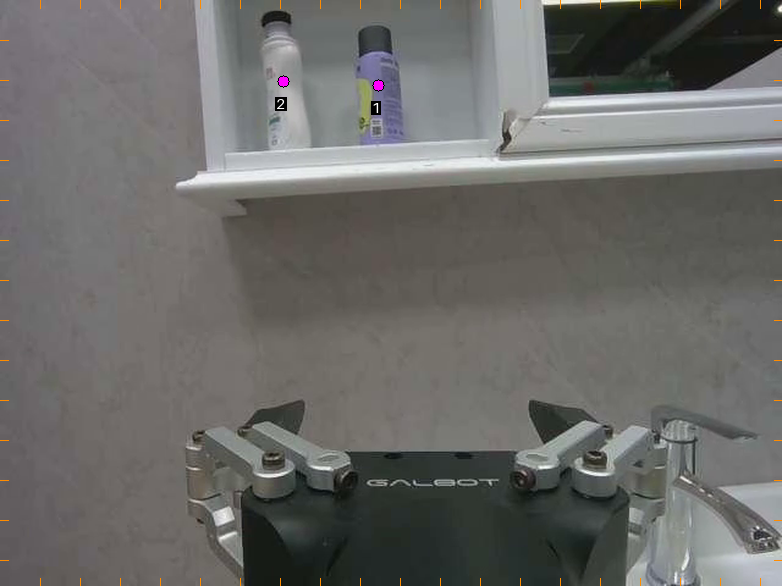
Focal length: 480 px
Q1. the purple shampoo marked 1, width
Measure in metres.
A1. 0.043 m

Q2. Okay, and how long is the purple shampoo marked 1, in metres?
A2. 0.119 m

